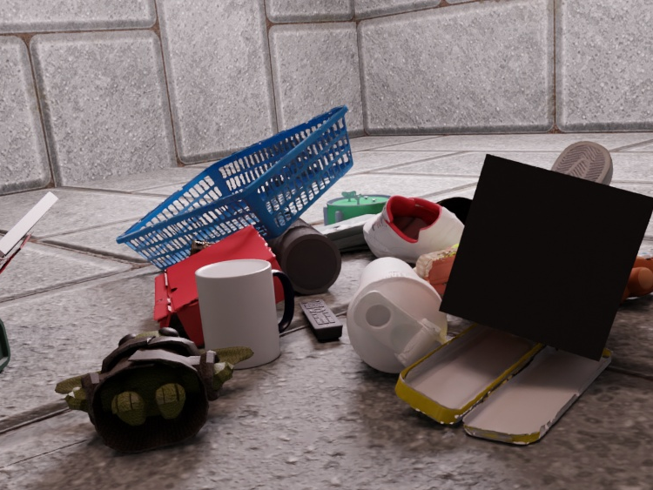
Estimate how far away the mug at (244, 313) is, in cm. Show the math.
Edge pixels: (244, 259), (244, 368)
True size across the view ≈ 11.6 cm
Size in the image = 368 − 259 = 109 px
Focal length ≈ 800 px
Depth = focal length × true size ÷ size in the image = 800 × 11.6 ÷ 109 = 85.1 cm
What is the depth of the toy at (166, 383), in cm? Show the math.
Edge pixels: (109, 447), (250, 348)
True size across the view ≈ 14.8 cm
Size in the image = √((250 − 109)² + (447 − 348)²) = 172 px
Depth = focal length × true size ÷ size in the image = 800 × 14.8 ÷ 172 = 68.8 cm
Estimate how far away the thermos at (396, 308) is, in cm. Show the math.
Edge pixels: (395, 258), (395, 374)
True size across the view ≈ 12.0 cm
Size in the image = 374 − 258 = 116 px
Depth = focal length × true size ÷ size in the image = 800 × 12.0 ÷ 116 = 82.8 cm
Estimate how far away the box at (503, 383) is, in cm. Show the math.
Edge pixels: (396, 393), (611, 357)
True size across the view ≈ 19.0 cm
Size in the image = √((611 − 396)² + (393 − 357)²) = 218 px
Depth = focal length × true size ÷ size in the image = 800 × 19.0 ÷ 218 = 69.7 cm
